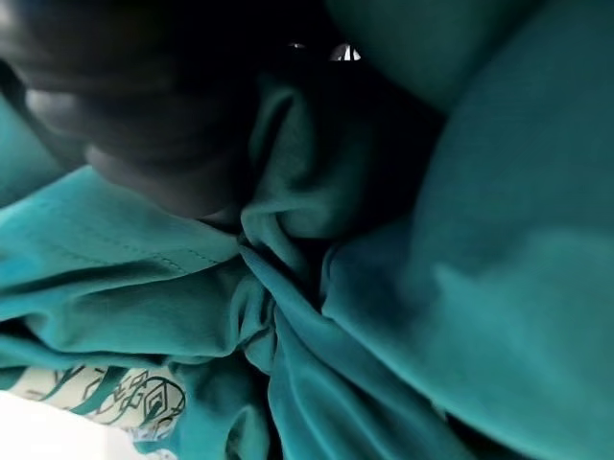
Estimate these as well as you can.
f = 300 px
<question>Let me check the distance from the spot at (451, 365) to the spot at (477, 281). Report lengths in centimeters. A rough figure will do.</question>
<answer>About 2 centimeters apart.</answer>
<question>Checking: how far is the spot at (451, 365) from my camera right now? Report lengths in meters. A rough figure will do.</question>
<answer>The spot at (451, 365) sits about 0.07 meters away.</answer>
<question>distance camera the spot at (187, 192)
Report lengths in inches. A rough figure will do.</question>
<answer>About 3 inches.</answer>
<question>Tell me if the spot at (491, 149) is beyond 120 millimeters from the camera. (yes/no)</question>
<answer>no</answer>
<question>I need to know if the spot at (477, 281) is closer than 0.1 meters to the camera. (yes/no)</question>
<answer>yes</answer>
